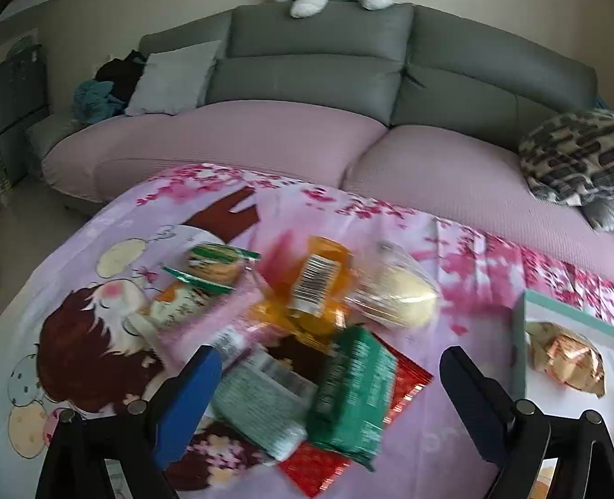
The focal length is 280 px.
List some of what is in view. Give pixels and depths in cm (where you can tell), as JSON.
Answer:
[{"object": "pale green packet", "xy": [257, 404], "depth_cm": 14.4}, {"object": "clear-wrapped bun", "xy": [398, 295]}, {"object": "red packet", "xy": [325, 464], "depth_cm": 13.5}, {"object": "tray", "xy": [580, 322]}, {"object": "orange packet", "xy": [316, 276], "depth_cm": 20.8}]

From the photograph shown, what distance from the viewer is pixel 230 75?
0.980 meters

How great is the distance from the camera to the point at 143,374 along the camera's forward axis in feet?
0.592

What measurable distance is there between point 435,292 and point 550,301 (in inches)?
5.73

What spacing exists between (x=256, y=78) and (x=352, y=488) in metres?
1.161

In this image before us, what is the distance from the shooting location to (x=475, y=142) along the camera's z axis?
65.0 centimetres

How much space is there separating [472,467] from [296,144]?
594 mm

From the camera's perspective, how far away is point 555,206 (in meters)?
0.377

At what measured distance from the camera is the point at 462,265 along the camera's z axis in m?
0.276

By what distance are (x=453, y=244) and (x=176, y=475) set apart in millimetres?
357

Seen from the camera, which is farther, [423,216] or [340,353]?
[423,216]

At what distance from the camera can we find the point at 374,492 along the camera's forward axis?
0.393 ft

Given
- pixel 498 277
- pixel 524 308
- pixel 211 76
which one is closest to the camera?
pixel 524 308

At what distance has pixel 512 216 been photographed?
36.0cm

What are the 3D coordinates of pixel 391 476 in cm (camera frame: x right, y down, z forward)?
(5.1, 14.2, 12.7)

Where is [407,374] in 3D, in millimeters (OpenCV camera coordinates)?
(71, 88, 175)

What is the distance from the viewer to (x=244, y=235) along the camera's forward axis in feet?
0.968

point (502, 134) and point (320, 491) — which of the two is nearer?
point (320, 491)
